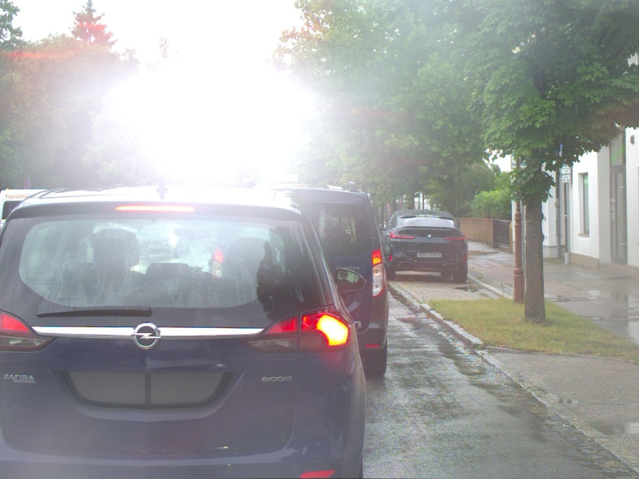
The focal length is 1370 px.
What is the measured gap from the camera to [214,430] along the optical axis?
5330 mm

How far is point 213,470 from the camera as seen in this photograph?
531 cm

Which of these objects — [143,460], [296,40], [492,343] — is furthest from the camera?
[296,40]

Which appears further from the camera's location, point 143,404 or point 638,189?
point 638,189

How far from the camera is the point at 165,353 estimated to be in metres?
5.37

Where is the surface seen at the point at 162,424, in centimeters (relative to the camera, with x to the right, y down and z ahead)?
(-61, 71, 533)

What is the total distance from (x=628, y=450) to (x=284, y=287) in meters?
4.12

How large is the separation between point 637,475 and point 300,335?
3483 mm

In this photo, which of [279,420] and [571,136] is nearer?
[279,420]

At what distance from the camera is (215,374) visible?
5.35 meters

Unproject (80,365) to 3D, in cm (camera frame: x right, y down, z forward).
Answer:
(-93, 49, 535)

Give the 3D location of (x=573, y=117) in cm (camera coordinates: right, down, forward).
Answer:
(308, -147, 1660)

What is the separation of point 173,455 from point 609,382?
777 centimetres

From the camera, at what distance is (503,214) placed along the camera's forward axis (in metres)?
63.0

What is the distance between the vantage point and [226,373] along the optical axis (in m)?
5.33

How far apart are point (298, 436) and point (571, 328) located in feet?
41.0

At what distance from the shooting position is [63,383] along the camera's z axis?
17.7 feet

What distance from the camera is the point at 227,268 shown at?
5409 millimetres

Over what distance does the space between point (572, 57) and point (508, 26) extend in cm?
90

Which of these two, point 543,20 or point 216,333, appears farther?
point 543,20

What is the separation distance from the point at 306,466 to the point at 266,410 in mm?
268

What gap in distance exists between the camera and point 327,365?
5.38 meters

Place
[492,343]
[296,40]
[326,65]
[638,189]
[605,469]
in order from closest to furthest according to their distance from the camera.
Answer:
1. [605,469]
2. [492,343]
3. [638,189]
4. [326,65]
5. [296,40]
